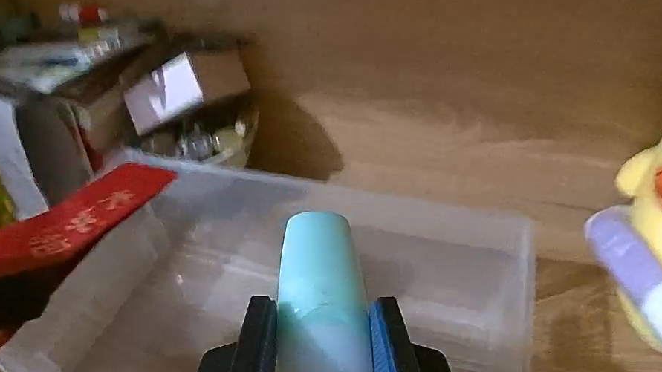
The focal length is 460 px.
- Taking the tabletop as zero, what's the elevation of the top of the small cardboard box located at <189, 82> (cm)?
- Its top is 11.8 centimetres up.
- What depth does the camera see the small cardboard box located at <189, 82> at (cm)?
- 30.4 centimetres, roughly.
